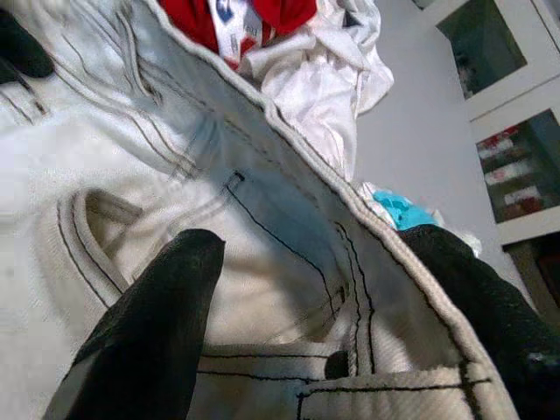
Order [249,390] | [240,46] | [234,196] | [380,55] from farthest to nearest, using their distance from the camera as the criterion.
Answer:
1. [380,55]
2. [240,46]
3. [234,196]
4. [249,390]

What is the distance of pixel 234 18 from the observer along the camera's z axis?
1.025ft

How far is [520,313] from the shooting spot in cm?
6.1

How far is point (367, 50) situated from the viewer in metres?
0.504

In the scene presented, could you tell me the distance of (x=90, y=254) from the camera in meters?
0.103

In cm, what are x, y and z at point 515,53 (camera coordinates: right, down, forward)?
(62.1, -40.1, 89.3)

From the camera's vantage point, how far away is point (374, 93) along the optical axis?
1.586 feet

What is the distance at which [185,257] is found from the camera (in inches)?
3.26

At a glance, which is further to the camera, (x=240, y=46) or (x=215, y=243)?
(x=240, y=46)

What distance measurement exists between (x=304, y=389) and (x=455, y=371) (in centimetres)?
3.3

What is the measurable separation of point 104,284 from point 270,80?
11.24 inches

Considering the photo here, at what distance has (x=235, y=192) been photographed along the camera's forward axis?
0.142 meters

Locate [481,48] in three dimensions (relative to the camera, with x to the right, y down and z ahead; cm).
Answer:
(57.1, -44.4, 95.8)

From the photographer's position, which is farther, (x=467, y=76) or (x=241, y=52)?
(x=467, y=76)

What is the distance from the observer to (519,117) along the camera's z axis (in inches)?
35.90

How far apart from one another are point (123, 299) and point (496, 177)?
3.897 feet

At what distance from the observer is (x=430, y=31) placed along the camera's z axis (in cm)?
82.1

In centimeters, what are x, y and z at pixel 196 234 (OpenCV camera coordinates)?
(-2.1, 0.7, 9.5)

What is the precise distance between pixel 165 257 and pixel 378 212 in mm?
356

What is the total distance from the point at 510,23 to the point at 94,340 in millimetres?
1133

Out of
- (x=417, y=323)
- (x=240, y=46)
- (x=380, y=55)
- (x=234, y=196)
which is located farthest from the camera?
(x=380, y=55)

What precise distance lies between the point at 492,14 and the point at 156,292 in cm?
116.6
